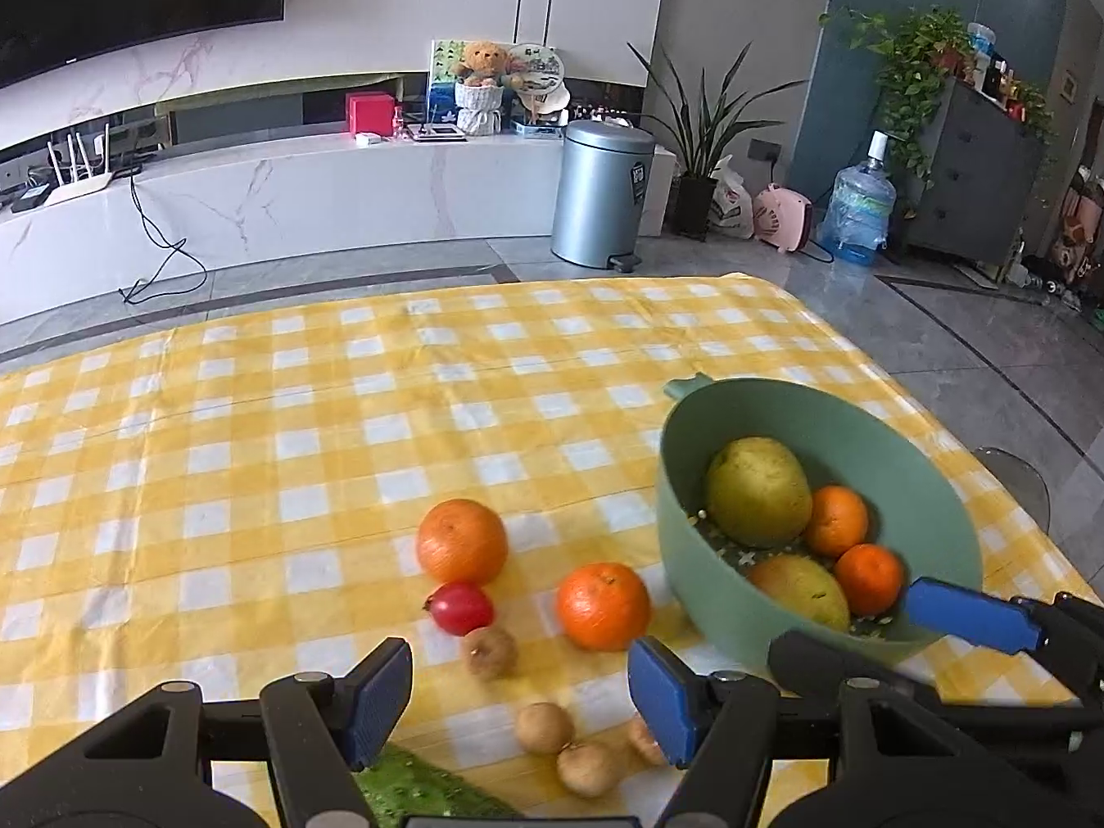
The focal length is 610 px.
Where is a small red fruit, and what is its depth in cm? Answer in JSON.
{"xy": [463, 608], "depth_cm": 29.2}
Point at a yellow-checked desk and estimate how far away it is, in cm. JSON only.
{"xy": [189, 465], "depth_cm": 37.0}
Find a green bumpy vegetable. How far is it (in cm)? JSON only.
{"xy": [418, 789], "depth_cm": 21.1}
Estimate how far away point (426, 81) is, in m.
1.534
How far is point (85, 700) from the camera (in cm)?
24.5
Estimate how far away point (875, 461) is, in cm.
35.4
